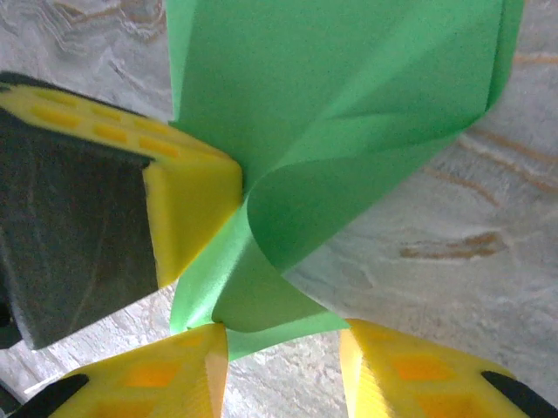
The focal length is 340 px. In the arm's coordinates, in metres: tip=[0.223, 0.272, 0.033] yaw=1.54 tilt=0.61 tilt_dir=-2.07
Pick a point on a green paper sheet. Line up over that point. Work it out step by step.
Green paper sheet: pixel (332, 96)
Going straight down, the gripper lands at: (311, 313)
Error right in the picture ~ 0.007 m
Error up in the picture ~ 0.065 m
Picture right, in the arm's axes = (cos(yaw), sin(yaw)) = (cos(1.54), sin(1.54)) = (0.031, 1.000)
Picture up, in the arm's axes = (-sin(yaw), cos(yaw)) = (-1.000, 0.031)
Move = error right * picture right + error up * picture up = 0.007 * (0.031, 1.000) + 0.065 * (-1.000, 0.031) = (-0.065, 0.009) m
Goal = tip + move = (0.223, 0.272) + (-0.065, 0.009) = (0.158, 0.281) m
Distance to move = sqrt((-0.065)**2 + 0.009**2) = 0.066 m
Lined up before moving (within 0.02 m)? 0.066 >= 0.02, so no
